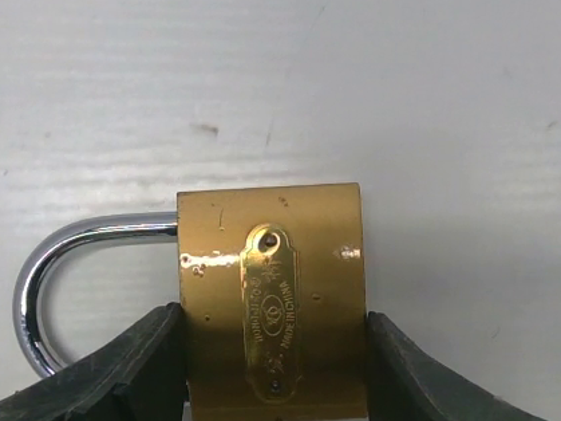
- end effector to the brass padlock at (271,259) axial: 0.8 centimeters.
